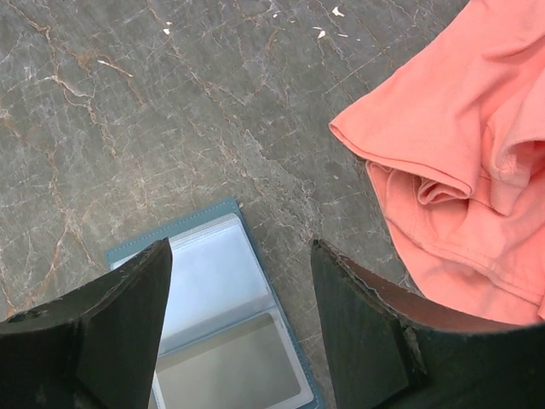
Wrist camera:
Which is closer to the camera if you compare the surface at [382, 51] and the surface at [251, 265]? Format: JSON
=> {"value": "surface at [251, 265]"}
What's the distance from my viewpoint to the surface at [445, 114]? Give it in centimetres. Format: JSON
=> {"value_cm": 25.4}
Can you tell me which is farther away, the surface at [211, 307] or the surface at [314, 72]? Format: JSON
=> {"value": "surface at [314, 72]"}
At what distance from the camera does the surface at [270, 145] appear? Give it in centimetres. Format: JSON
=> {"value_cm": 28.5}
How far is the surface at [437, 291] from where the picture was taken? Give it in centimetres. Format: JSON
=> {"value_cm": 26.3}
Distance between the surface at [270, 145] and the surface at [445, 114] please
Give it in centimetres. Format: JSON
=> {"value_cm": 12.2}
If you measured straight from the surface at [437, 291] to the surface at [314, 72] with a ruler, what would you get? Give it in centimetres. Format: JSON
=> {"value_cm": 18.9}
